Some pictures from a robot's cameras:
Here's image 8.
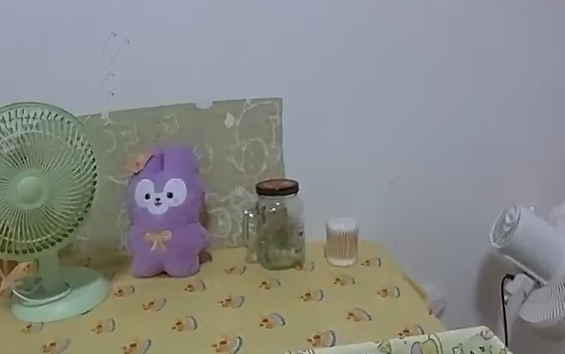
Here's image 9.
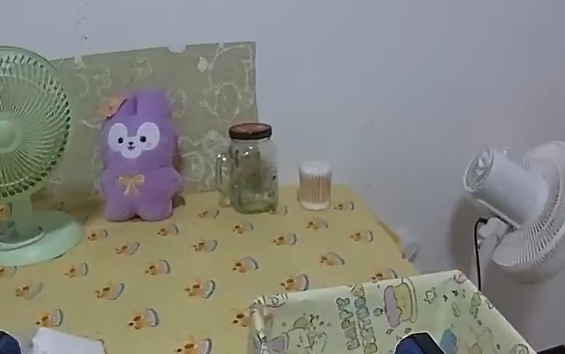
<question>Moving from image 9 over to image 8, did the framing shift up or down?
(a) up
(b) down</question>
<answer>(a)</answer>
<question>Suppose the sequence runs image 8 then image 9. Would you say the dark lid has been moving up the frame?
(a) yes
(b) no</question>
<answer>(a)</answer>
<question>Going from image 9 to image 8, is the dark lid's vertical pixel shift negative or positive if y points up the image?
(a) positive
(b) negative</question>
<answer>(b)</answer>
